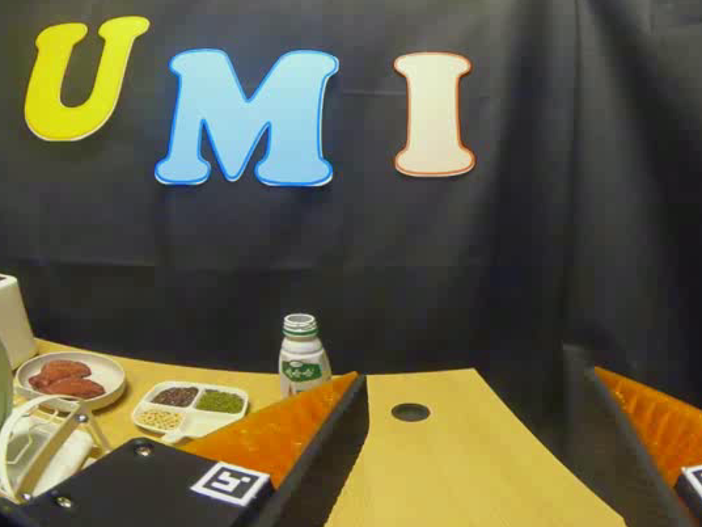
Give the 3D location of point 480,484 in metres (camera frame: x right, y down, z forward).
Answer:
(0.103, 0.250, 0.353)

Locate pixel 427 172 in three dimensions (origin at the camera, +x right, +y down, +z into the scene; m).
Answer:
(0.149, -0.207, 0.825)

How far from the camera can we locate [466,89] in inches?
32.41

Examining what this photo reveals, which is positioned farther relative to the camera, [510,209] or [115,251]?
[510,209]

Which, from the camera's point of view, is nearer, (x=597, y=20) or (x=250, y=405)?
(x=250, y=405)

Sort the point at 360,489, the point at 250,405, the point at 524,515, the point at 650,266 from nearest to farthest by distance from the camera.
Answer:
the point at 524,515 → the point at 360,489 → the point at 250,405 → the point at 650,266

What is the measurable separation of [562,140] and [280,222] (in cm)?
61.9

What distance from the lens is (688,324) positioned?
53.2cm

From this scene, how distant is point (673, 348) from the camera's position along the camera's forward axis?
552mm

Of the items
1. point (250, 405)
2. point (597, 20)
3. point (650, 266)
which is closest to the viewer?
point (250, 405)

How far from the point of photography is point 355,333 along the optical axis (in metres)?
0.82

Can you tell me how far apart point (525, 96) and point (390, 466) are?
875 millimetres

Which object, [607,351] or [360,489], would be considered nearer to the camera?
[360,489]

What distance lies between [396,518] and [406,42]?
0.93m

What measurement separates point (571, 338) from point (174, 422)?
72.9 cm

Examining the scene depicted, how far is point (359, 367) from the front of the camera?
83.1cm

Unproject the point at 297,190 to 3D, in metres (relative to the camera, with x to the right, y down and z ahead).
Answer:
(-0.103, -0.151, 0.791)

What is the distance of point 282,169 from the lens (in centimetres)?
78.4

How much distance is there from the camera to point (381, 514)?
325mm

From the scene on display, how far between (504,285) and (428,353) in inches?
9.09

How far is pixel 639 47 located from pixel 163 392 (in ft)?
3.61

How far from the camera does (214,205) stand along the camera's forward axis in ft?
2.52

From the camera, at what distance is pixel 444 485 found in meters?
0.36
